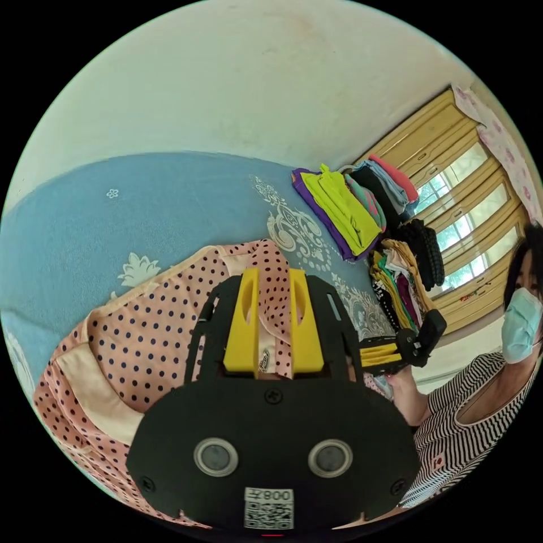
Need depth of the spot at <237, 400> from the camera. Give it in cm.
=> 5 cm
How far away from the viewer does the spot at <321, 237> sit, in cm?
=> 56 cm
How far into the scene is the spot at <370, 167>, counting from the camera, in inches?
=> 29 in
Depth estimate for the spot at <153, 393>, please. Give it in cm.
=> 13 cm
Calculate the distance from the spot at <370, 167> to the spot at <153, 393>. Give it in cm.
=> 128 cm
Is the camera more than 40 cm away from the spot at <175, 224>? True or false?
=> false
